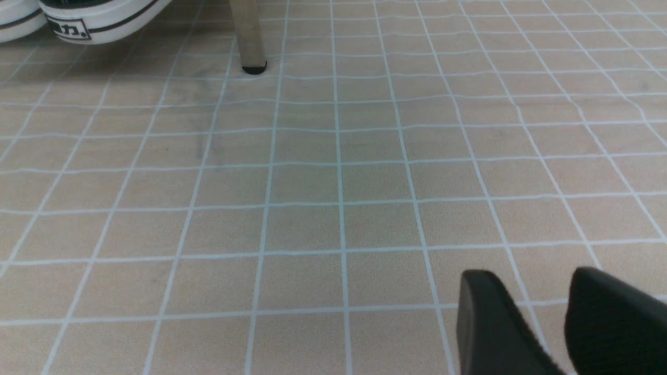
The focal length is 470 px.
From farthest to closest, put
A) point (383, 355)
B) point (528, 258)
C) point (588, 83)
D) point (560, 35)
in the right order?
1. point (560, 35)
2. point (588, 83)
3. point (528, 258)
4. point (383, 355)

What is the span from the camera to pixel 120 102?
1.276ft

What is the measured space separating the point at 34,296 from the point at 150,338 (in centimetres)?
7.3

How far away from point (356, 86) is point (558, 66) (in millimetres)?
177

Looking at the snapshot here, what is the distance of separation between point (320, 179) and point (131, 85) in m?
0.206

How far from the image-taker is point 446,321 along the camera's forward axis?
0.241 meters

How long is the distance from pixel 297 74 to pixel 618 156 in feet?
0.860

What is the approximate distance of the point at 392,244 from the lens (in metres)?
0.280

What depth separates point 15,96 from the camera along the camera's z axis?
1.297 feet

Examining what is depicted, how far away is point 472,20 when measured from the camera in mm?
488

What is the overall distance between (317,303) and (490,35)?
1.113ft

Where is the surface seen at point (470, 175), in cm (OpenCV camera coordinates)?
(8.6, -1.4, 32.0)

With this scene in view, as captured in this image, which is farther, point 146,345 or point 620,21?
point 620,21

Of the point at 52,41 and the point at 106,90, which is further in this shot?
the point at 52,41

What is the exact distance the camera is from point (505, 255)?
27.0 cm

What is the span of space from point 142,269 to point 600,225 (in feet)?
0.879

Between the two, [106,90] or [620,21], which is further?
[620,21]

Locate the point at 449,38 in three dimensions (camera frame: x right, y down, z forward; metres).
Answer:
(0.104, -0.153, 0.462)

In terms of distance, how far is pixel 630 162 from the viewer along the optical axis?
1.047ft

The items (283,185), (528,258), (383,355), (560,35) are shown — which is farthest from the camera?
(560,35)

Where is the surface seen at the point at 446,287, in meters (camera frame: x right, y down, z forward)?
(0.056, 0.049, 0.257)

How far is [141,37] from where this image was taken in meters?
0.478

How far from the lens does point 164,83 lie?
0.414 m
